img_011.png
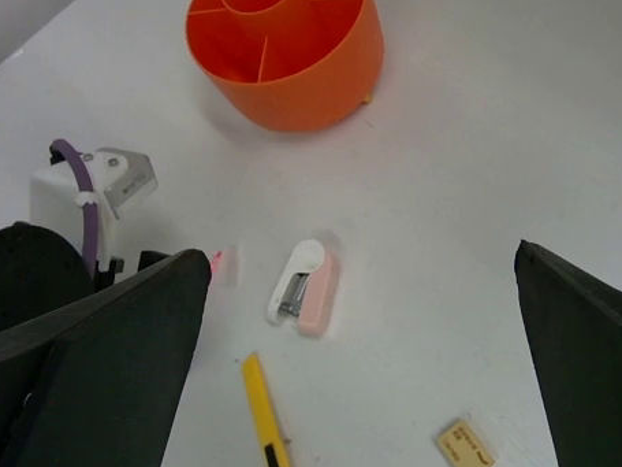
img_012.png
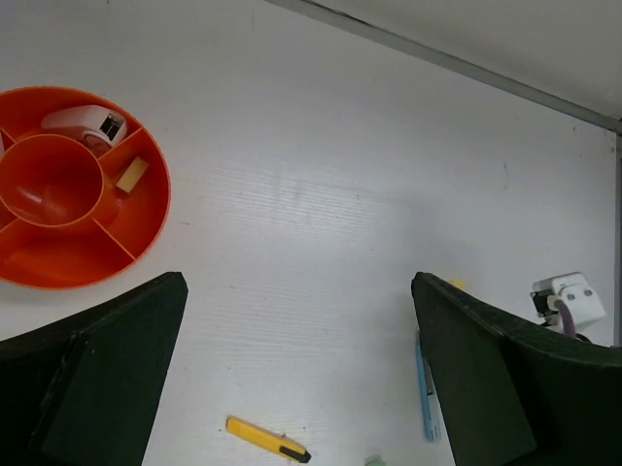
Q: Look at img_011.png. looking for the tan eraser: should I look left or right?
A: right
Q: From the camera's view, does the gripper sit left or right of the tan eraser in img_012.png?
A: right
